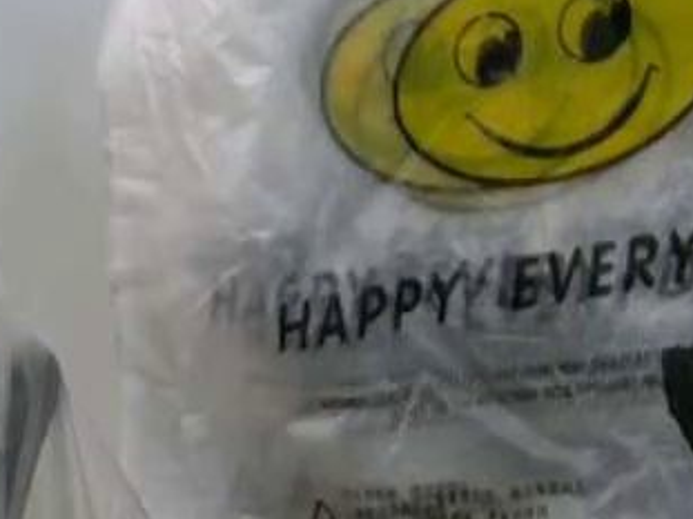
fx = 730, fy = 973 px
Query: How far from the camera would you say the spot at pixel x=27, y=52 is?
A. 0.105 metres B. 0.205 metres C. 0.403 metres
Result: C
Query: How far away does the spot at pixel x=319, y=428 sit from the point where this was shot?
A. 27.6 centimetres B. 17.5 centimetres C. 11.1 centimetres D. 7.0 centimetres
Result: A
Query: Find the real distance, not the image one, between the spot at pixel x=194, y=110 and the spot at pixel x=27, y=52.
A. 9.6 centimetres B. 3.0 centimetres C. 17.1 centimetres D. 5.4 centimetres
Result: C
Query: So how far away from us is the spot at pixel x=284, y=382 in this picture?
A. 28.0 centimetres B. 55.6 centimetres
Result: A
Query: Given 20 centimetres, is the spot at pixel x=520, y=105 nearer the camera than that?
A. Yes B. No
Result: B
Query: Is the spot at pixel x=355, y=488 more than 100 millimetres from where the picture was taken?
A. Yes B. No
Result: A
